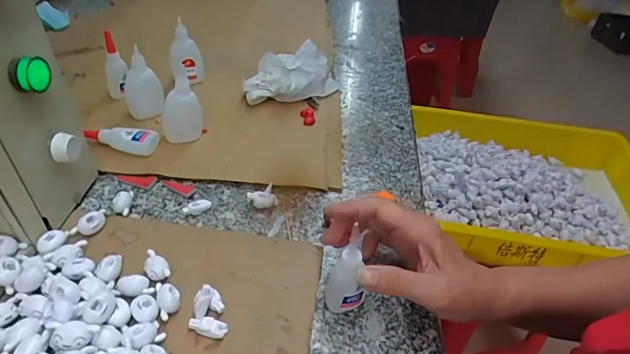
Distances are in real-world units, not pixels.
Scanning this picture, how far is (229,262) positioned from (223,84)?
30.9 centimetres

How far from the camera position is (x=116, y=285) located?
329 millimetres

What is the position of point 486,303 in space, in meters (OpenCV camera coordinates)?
(0.131, 0.096, 0.304)

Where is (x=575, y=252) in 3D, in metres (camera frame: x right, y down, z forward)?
(0.432, 0.126, 0.663)

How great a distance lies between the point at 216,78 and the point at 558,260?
25.11 inches

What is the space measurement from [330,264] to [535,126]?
32.06 inches

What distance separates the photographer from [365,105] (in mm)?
598

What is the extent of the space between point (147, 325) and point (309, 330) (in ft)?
0.403

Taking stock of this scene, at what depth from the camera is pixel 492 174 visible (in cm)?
79.5

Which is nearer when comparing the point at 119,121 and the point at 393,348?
the point at 393,348

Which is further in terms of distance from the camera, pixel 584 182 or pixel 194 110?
pixel 584 182

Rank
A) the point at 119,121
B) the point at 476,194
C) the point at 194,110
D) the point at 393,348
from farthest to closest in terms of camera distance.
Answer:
the point at 476,194 > the point at 119,121 > the point at 194,110 > the point at 393,348

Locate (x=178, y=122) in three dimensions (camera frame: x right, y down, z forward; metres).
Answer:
(-0.160, -0.063, 0.467)

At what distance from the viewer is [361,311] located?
339mm

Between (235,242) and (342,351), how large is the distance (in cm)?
13.9

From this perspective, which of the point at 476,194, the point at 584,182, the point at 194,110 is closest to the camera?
the point at 194,110

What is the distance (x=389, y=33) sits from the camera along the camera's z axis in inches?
33.64

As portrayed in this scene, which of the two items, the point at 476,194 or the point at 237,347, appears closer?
the point at 237,347

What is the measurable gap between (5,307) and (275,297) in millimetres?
202

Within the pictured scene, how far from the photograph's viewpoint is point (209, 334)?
30.6 centimetres

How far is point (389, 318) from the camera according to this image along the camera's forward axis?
1.102ft

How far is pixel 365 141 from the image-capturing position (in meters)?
0.532

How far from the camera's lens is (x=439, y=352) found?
1.039 feet
